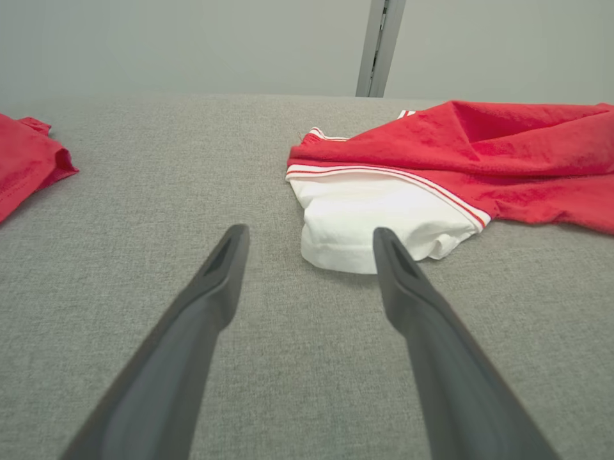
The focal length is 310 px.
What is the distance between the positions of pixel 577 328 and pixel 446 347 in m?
0.190

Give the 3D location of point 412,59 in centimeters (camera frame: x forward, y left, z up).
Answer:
(73.4, -25.4, 41.1)

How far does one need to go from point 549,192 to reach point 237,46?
670mm

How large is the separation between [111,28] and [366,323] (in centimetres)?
79.7

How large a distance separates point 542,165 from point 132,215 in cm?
32.9

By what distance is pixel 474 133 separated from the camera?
0.292m

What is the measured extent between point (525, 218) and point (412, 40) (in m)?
0.636

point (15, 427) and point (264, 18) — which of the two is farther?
point (264, 18)

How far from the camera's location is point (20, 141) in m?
0.235

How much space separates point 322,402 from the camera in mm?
155

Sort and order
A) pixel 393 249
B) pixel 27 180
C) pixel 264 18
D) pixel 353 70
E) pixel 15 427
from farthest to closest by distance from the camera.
pixel 353 70 > pixel 264 18 > pixel 27 180 > pixel 15 427 > pixel 393 249

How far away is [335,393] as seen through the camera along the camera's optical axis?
0.158m

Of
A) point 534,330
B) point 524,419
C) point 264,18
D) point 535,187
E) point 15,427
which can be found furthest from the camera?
point 264,18

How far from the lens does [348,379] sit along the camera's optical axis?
163mm

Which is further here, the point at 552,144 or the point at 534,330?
the point at 552,144

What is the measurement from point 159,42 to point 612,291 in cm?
83.1

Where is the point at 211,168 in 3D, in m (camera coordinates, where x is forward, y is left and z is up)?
(0.266, 0.082, 0.054)

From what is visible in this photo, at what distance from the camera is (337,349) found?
0.560ft

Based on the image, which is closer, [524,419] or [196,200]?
[524,419]

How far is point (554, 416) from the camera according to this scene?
0.163 meters

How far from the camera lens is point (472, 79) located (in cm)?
77.8

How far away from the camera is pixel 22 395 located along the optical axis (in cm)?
14.1

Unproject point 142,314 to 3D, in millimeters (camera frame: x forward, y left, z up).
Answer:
(172, 91, -47)
